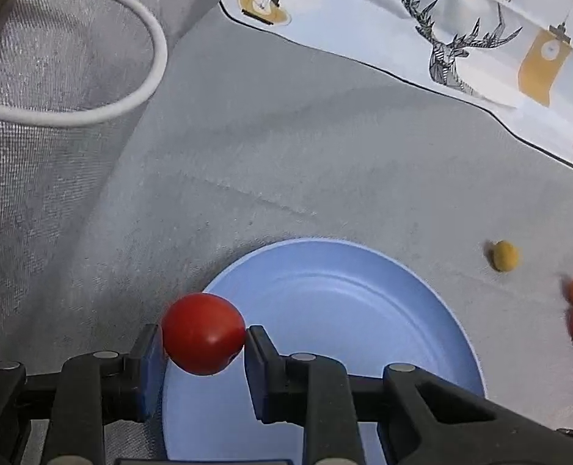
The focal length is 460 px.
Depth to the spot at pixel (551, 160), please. Relative to the camera, the spot at pixel (551, 160) sits at a depth of 18.7 in.
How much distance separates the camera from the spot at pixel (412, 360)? The picture puts the spot at pixel (412, 360) at a depth of 10.5 in.
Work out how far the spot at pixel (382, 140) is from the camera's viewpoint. The range from the camera to the spot at pixel (382, 140) is 14.9 in.
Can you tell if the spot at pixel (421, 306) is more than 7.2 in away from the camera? yes
